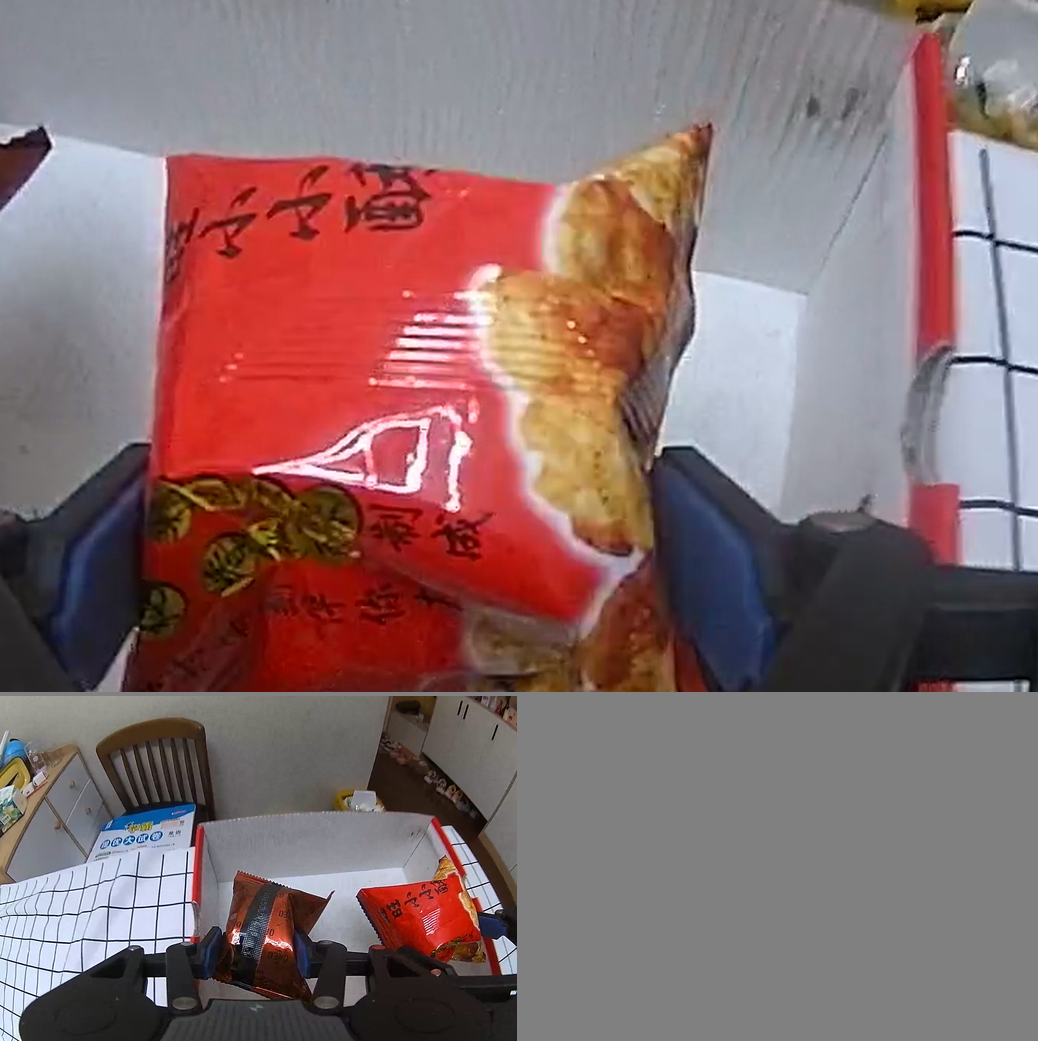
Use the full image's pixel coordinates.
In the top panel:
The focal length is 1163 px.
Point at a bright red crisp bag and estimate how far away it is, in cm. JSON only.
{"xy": [396, 400], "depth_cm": 12.1}
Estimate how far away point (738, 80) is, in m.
0.272
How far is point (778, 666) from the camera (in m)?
0.071
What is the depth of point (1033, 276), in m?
0.334
